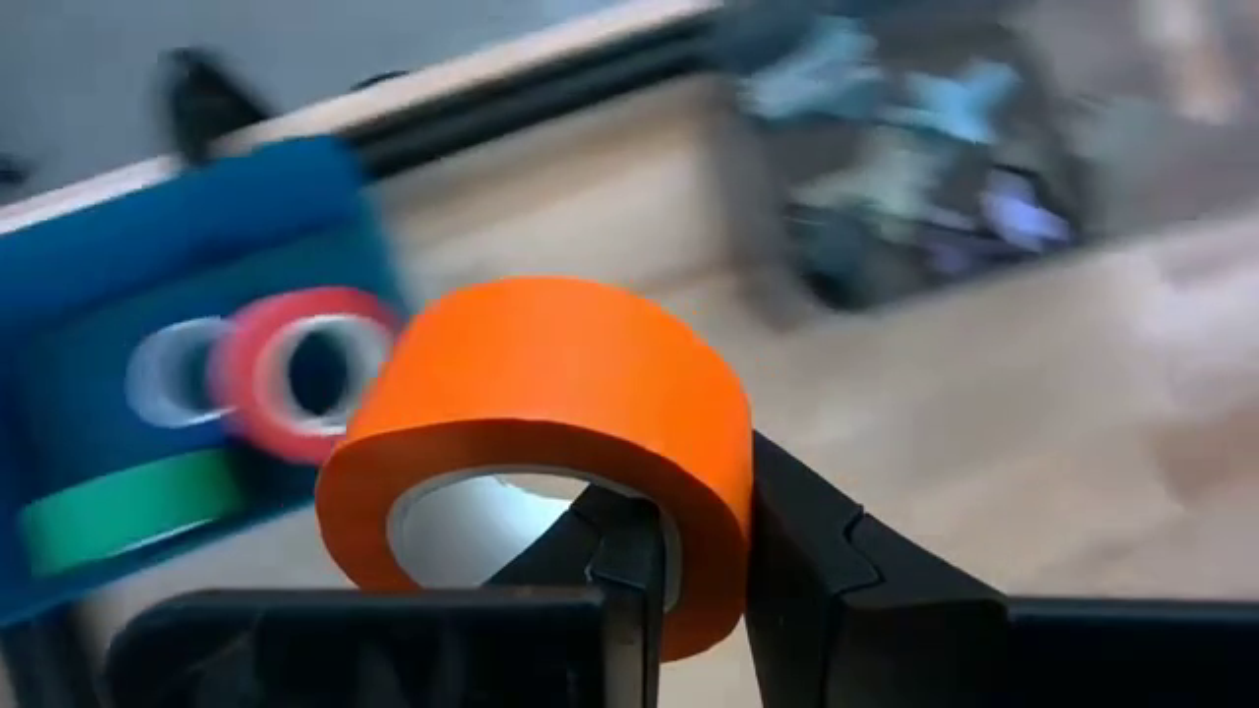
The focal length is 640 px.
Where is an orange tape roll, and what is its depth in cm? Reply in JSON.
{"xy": [547, 380], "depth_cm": 7.4}
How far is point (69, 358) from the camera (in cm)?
27.3
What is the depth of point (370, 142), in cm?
28.6
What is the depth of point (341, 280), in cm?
28.5
